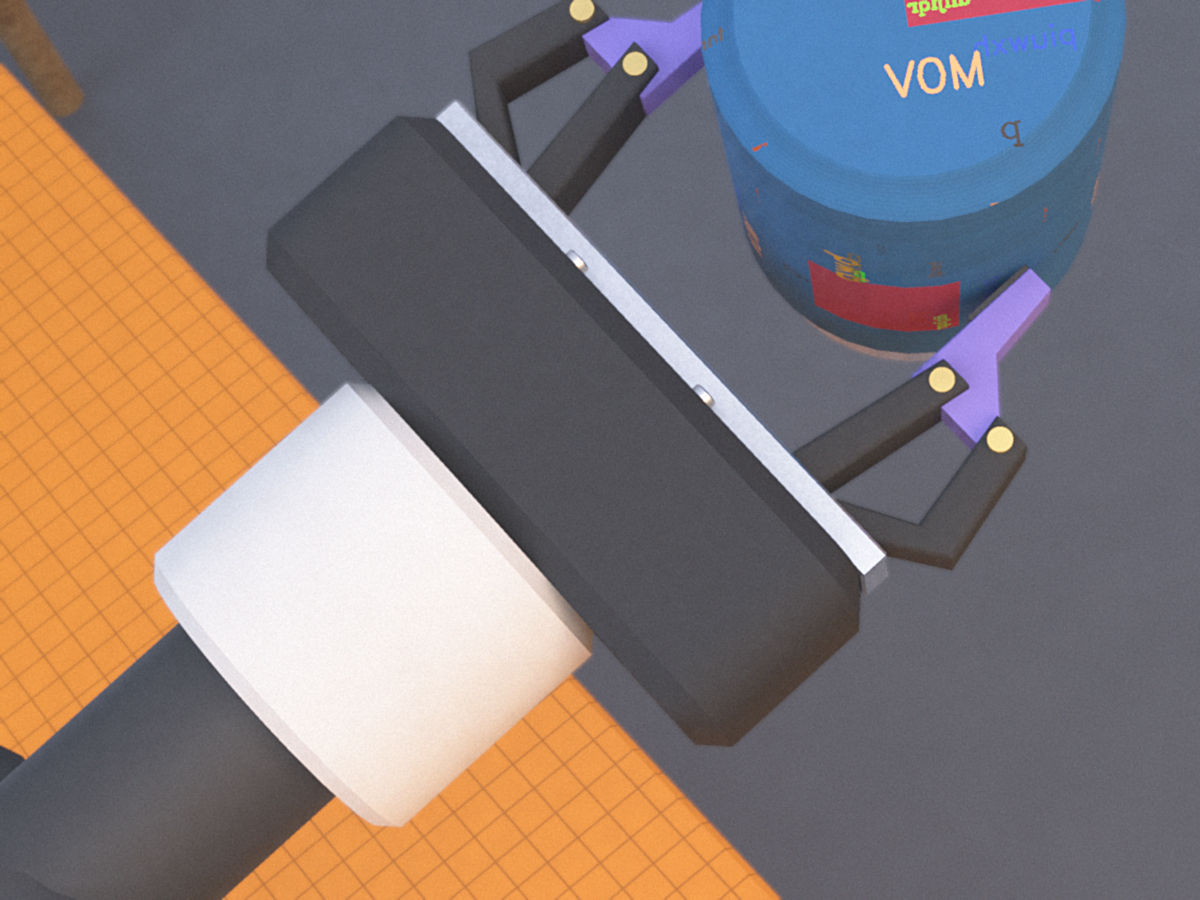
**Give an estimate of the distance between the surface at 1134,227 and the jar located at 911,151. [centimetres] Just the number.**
120.5

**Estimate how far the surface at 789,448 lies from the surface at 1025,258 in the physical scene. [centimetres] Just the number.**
110.5

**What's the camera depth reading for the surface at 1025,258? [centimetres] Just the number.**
49.8

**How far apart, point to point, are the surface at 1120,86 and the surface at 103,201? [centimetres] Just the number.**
94.6

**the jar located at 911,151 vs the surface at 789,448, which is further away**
surface at 789,448

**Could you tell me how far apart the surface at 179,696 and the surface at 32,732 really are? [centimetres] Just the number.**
29.9

